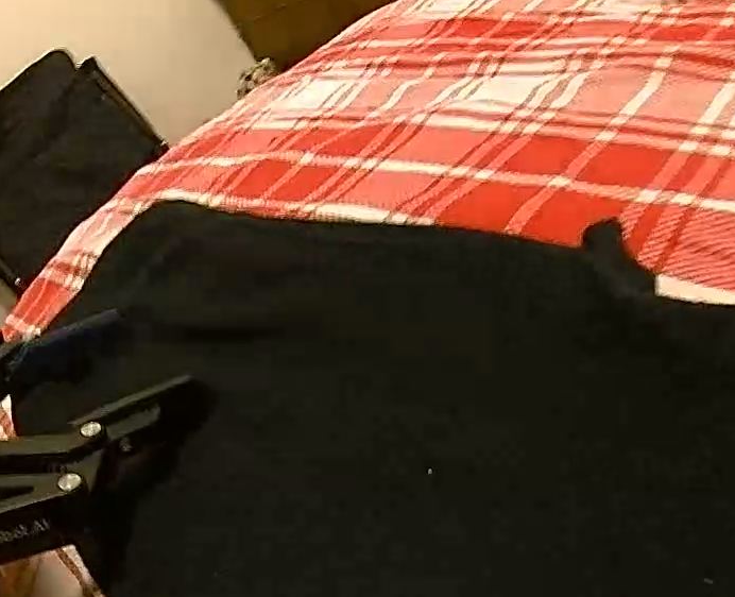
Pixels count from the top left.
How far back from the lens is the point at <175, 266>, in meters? Roughly 0.288 meters.
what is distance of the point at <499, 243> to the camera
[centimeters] Roughly 19.1 centimeters.
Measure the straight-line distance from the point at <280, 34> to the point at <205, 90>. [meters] Roughly 0.311 meters.
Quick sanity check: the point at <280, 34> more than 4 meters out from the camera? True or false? False.
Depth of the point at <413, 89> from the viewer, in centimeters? Roughly 38.7 centimeters.
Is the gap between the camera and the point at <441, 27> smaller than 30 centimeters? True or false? False.
